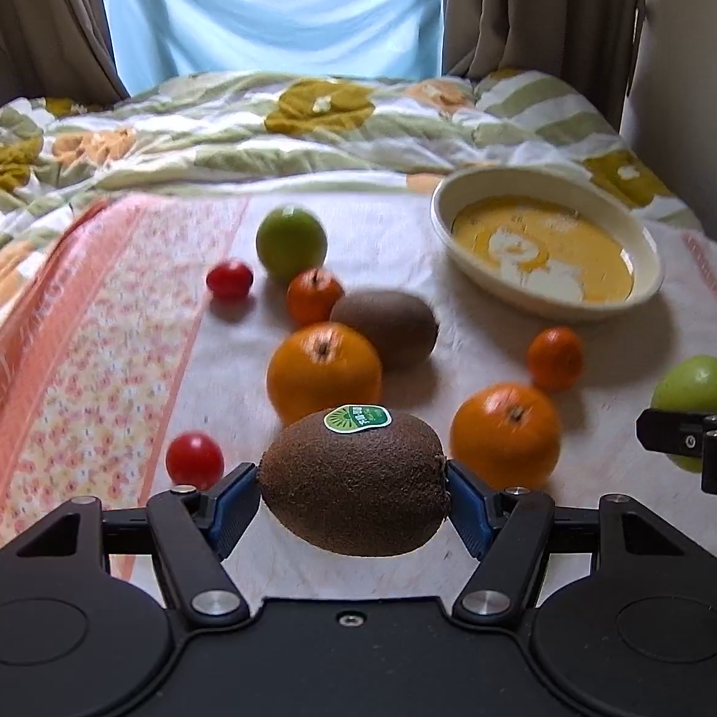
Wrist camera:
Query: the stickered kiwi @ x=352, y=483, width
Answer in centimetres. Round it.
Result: 6
